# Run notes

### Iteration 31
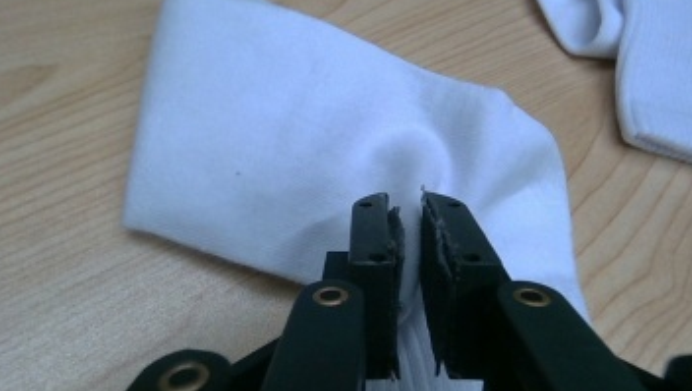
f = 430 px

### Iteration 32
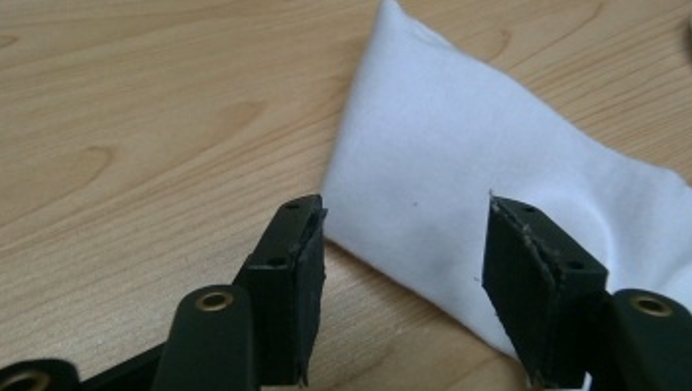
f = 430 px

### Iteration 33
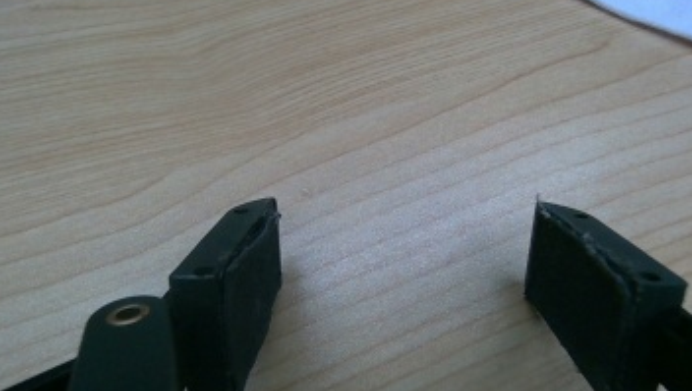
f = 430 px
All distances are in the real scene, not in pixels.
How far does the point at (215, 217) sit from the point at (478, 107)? Somewhere around 87 mm.
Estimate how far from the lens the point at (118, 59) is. Depth: 151 mm.
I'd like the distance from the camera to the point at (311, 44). The depth is 153 mm.
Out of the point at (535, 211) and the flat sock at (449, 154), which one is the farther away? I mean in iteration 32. I think the flat sock at (449, 154).
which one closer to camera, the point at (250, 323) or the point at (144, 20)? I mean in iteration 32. The point at (250, 323) is in front.
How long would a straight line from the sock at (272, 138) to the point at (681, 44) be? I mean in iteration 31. Best guess: 185 mm.
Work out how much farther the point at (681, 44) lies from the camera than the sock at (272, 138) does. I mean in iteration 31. Roughly 63 mm farther from the camera.
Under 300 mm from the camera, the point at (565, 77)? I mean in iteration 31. yes
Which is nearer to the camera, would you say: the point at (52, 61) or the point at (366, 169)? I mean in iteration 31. Going with the point at (366, 169).
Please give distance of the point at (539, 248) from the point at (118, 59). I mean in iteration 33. It comes to 147 mm.
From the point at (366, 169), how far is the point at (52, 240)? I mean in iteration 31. Roughly 82 mm in a straight line.
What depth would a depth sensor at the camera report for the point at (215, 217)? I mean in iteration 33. The camera is 117 mm from the point at (215, 217).
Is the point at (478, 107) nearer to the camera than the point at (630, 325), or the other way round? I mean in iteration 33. The point at (630, 325) sits closer.
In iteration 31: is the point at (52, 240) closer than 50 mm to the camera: no
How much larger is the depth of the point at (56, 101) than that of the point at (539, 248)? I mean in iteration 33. My estimate is 58 mm.
